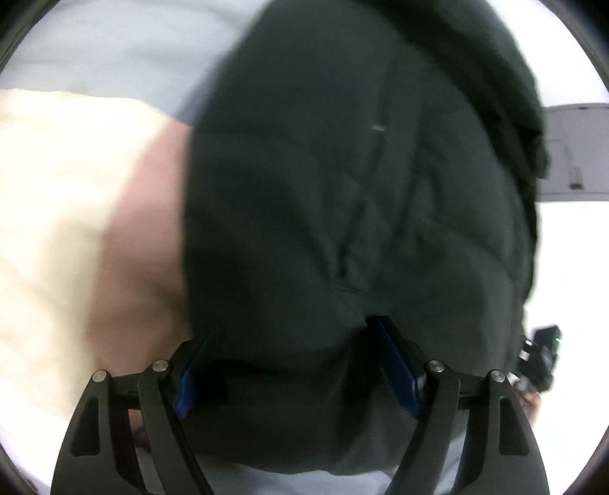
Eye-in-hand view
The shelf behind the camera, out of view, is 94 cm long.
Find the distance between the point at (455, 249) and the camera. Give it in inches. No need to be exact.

roughly 6 inches

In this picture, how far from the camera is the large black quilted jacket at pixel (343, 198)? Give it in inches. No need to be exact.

roughly 5 inches

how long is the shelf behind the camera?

The shelf behind the camera is 94 cm long.

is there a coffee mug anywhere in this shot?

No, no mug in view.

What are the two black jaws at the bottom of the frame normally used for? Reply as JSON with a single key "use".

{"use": "gripping and holding objects"}

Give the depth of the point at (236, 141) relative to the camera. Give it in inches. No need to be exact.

roughly 4 inches

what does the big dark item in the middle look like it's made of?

It looks like a padded synthetic fabric, probably nylon or polyester.

